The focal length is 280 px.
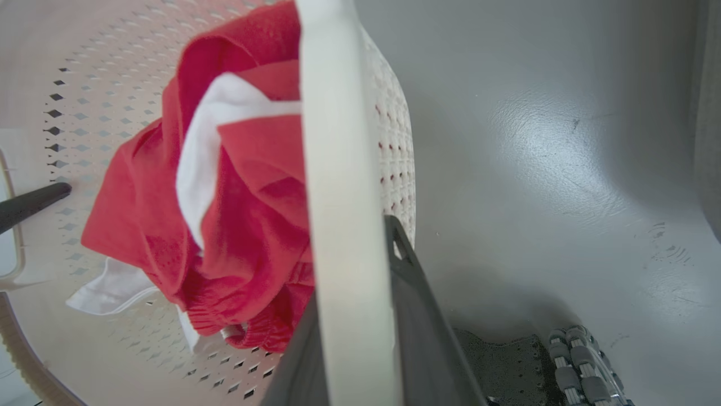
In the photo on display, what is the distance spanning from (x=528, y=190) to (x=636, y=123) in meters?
0.121

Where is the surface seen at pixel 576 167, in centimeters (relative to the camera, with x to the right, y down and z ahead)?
(24.4, -3.9, 30.5)

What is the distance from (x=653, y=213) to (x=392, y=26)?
369 mm

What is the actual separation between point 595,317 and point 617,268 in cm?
6.8

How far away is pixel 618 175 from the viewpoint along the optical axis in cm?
29.0

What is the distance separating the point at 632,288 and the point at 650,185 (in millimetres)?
120

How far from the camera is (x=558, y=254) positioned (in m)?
0.332

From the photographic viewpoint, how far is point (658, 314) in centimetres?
29.9

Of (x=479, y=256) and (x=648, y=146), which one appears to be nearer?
(x=648, y=146)

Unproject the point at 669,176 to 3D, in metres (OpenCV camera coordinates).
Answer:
(0.321, -0.027, 0.270)

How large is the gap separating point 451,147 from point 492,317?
0.242 metres

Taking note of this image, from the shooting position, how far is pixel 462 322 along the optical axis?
40.5cm

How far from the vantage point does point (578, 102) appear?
0.292 metres

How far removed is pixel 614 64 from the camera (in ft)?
0.885

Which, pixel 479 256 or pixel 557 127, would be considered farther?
pixel 479 256

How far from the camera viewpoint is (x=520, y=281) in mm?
357

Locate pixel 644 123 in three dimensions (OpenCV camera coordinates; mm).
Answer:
(292, -81, 270)

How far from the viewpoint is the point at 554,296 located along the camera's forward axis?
344 mm

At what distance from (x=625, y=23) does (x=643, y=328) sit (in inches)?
13.29

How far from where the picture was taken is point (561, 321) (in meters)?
0.346
